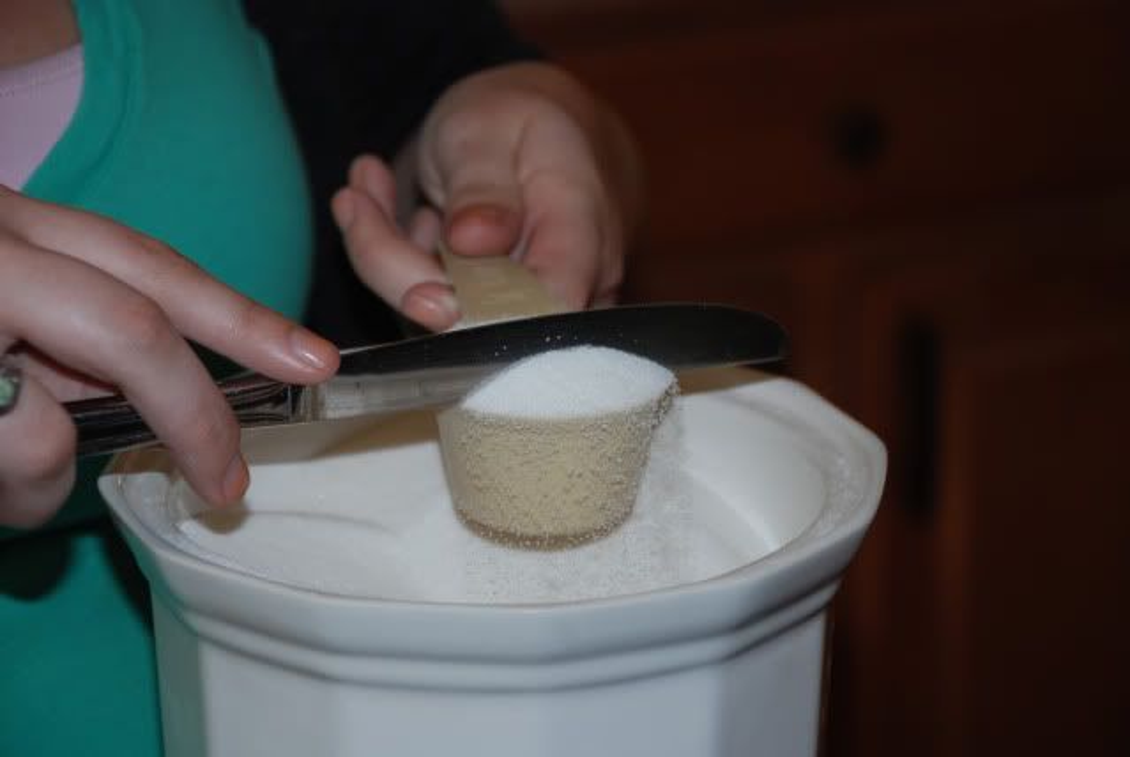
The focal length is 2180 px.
Identify the one closer to the camera: the knife handle @ 135,432 or the surface at 688,529.
=> The knife handle @ 135,432.
Identify the one closer to the camera: the surface at 469,642 or the butter knife.
=> The surface at 469,642.
In the actual world, the knife handle @ 135,432 is how far from the sugar heaped in measuring cup @ 554,444?
=> 0.118 m.
Roughly how far is the surface at 469,642 from the butter knife @ 458,368 in the actual scene?
=> 0.109 m.
